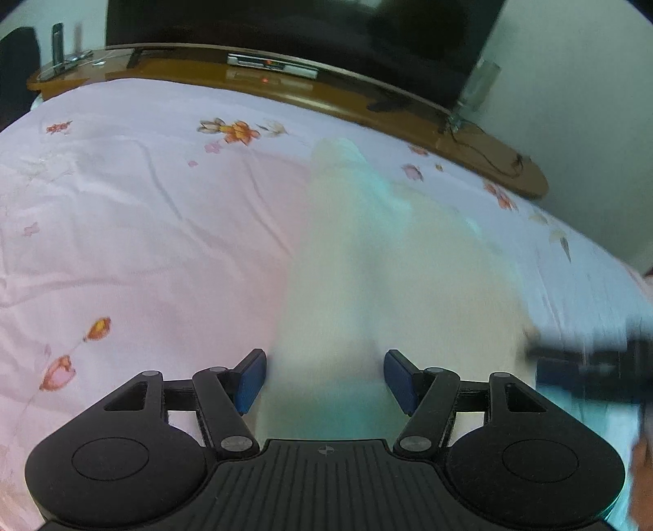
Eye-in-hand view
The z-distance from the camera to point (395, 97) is 751 mm.
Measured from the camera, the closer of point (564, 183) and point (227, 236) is point (227, 236).
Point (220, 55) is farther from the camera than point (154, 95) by 369 mm.
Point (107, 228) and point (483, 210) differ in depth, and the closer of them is point (107, 228).
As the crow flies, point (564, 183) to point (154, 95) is 1478 mm.
